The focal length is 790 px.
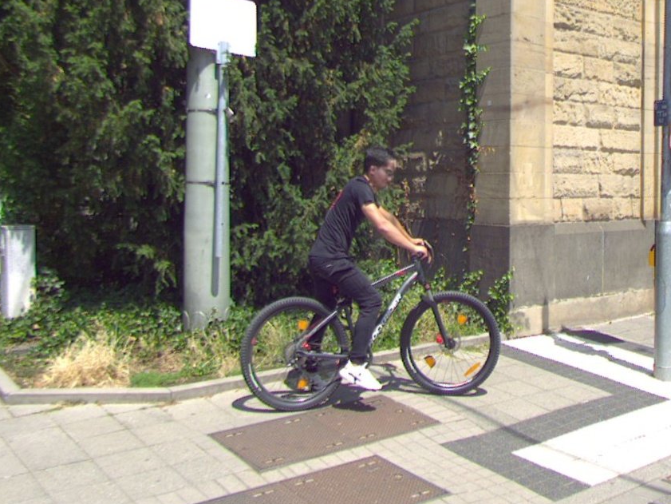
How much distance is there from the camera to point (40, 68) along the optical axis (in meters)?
6.10

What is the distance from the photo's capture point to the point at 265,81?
22.3 ft

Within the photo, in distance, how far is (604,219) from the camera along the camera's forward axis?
8002mm

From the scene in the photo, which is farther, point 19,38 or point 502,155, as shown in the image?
point 502,155

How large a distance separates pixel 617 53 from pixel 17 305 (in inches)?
242

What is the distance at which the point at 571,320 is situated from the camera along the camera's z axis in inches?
303

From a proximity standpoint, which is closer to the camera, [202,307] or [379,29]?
[202,307]

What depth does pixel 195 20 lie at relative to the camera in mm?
6231

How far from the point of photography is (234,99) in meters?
6.62

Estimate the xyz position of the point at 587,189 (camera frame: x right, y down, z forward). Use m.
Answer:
(2.60, -0.61, 7.87)

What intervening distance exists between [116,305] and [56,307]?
1.51ft

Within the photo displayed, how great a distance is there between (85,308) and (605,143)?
5186 mm

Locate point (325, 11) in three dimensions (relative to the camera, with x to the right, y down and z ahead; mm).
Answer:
(-80, -1963, 6693)

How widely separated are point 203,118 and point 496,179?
2724mm

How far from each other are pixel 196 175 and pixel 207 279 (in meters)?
0.79

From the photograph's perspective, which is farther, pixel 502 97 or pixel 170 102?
pixel 502 97

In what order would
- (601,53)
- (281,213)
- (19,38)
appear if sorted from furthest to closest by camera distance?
(601,53), (281,213), (19,38)

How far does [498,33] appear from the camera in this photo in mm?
7176

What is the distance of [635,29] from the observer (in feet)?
26.7

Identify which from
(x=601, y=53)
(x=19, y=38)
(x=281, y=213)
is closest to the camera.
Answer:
(x=19, y=38)

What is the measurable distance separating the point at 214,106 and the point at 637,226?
476 centimetres

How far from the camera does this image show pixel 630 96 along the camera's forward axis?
322 inches

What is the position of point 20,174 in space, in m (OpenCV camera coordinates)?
(-2.56, -0.63, 6.91)
